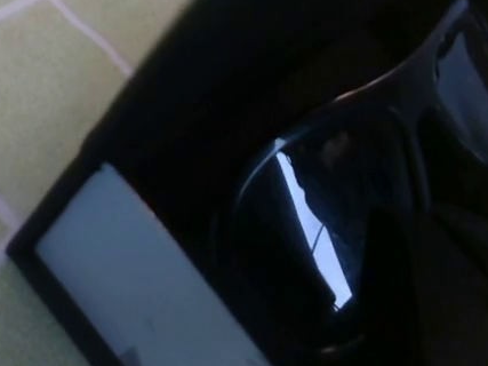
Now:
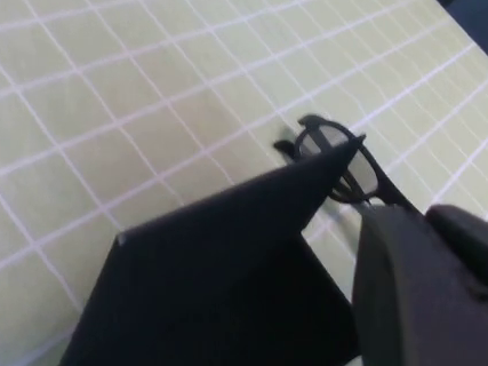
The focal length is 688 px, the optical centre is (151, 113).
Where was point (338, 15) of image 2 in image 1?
out of view
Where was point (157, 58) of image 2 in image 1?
out of view
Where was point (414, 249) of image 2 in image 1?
on the gripper
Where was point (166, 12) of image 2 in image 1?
out of view
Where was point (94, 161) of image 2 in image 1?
out of view
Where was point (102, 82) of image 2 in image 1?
out of view
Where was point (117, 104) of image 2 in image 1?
out of view
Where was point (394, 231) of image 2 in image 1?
on the gripper
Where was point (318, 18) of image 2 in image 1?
out of view
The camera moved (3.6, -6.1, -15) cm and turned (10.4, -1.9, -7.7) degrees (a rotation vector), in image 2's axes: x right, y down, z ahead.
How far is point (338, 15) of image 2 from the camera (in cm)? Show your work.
Same point in image 1: out of view, so can't triangulate
Estimated depth ≈ 64.0 cm
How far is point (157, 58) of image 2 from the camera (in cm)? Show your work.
Same point in image 1: out of view, so can't triangulate
Estimated depth ≈ 45.3 cm
